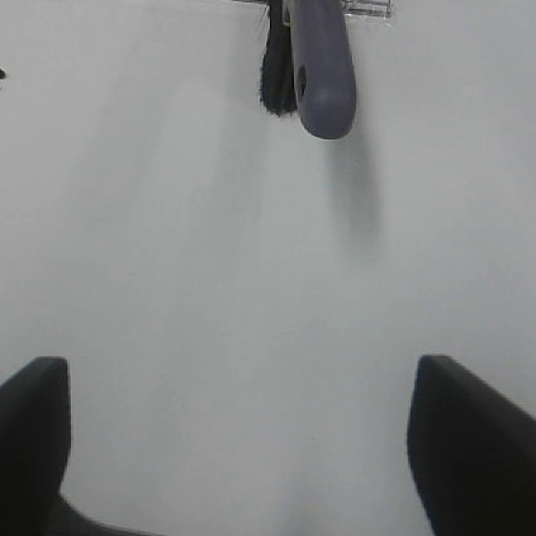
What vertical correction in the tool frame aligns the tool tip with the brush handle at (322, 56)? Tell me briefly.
The brush handle at (322, 56) is 4.4 centimetres up.

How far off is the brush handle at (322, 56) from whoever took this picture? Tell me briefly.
Roughly 30.5 centimetres from the viewpoint.

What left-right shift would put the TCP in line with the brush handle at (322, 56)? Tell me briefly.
Maybe 4.4 centimetres right.

